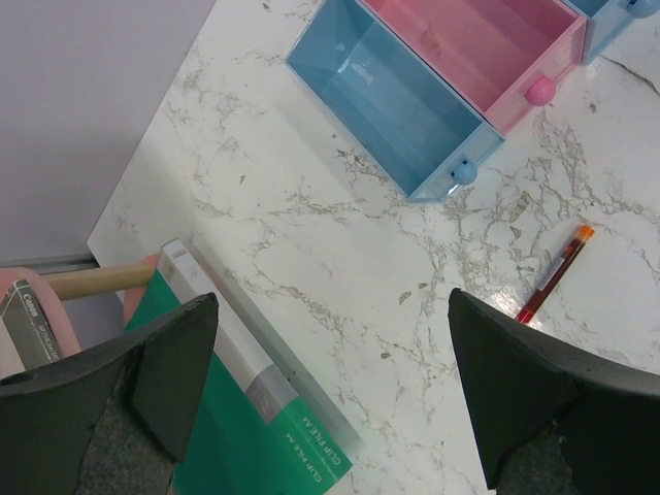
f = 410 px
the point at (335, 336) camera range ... 16.4 inches
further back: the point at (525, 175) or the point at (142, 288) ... the point at (142, 288)
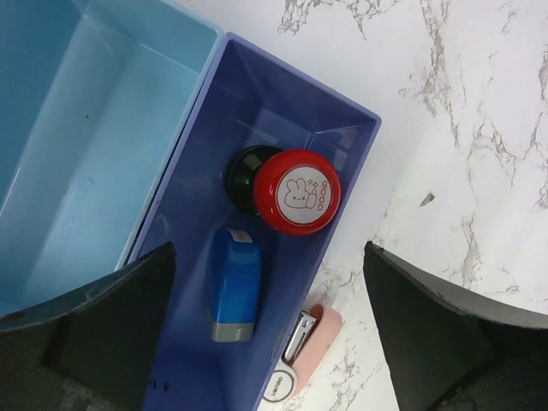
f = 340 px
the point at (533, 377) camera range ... 2.2 inches
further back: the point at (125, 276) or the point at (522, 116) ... the point at (522, 116)
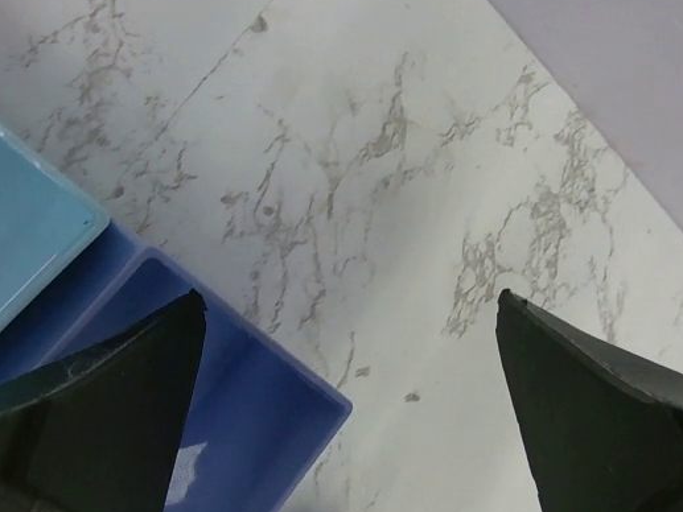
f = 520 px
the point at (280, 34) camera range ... 7.9 inches
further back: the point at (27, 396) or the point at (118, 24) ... the point at (118, 24)
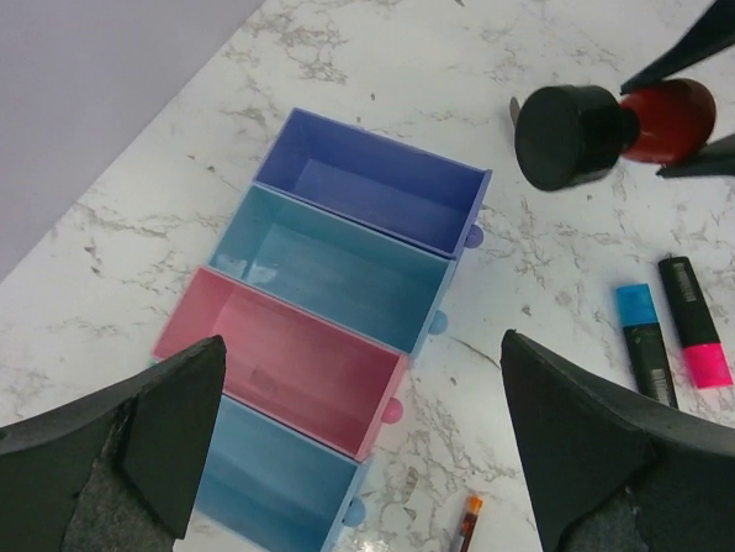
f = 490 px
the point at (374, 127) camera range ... 18.2 inches
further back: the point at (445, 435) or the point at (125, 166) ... the point at (125, 166)
